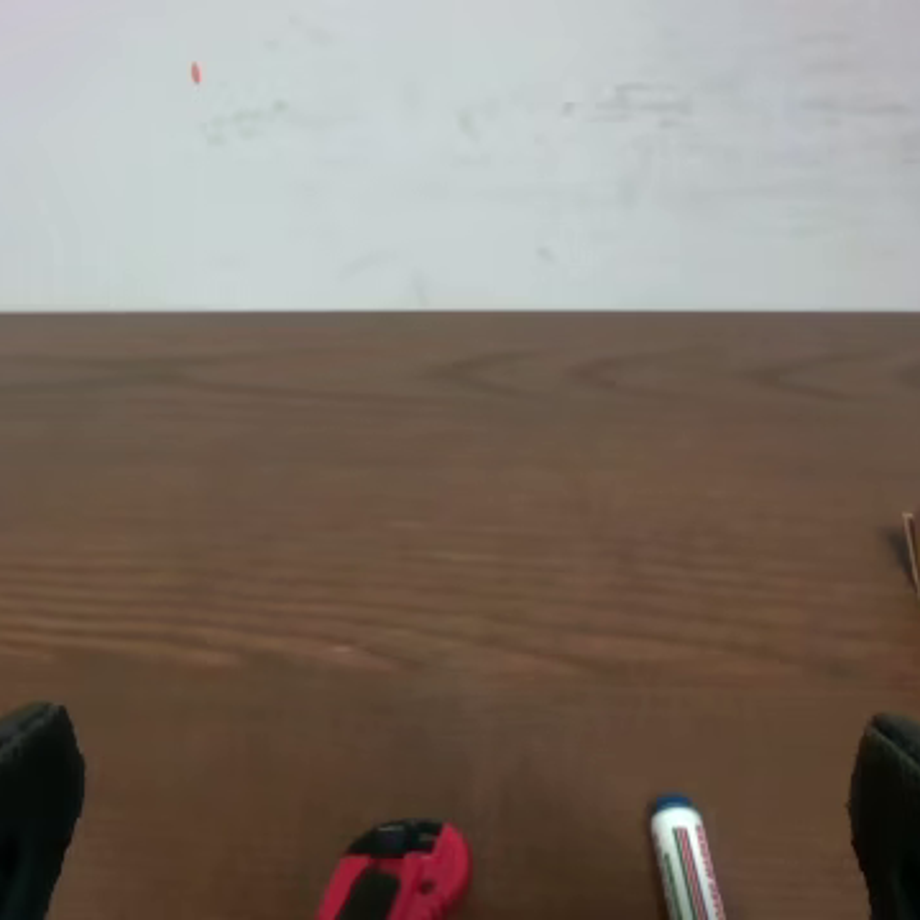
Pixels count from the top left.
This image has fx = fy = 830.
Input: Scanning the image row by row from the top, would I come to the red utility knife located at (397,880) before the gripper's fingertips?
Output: no
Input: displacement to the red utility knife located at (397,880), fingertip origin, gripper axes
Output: left by 2 cm; down by 14 cm; forward by 9 cm
